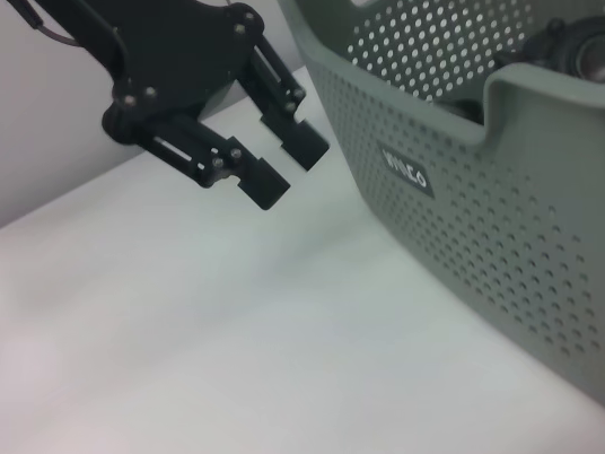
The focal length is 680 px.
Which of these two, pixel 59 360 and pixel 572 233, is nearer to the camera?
pixel 572 233

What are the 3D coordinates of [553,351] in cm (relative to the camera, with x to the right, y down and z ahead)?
(12.2, 6.1, 33.0)

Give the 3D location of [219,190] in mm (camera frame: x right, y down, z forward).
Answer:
(-76, -34, 633)

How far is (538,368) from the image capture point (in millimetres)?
356

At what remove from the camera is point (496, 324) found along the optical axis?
1.234 feet

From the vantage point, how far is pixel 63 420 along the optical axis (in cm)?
46.7

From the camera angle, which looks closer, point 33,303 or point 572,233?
point 572,233

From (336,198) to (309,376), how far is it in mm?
180

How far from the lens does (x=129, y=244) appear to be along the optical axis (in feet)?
2.025

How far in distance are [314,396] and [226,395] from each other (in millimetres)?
61

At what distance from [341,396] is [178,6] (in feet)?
0.749

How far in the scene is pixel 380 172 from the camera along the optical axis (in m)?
0.416

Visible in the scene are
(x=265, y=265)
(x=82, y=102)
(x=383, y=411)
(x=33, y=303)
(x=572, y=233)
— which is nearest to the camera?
(x=572, y=233)

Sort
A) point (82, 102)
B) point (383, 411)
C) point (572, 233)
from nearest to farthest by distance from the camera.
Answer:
point (572, 233) < point (383, 411) < point (82, 102)

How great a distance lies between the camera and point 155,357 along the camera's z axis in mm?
482

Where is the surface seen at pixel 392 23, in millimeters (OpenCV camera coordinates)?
(68, -155, 517)

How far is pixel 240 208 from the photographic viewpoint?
59.4 cm

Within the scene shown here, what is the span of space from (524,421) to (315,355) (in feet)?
0.444

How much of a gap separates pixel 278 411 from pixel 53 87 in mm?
487

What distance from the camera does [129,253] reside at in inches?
23.81

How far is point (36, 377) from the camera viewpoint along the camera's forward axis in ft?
1.692

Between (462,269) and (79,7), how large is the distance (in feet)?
0.772

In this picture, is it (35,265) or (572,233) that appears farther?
(35,265)
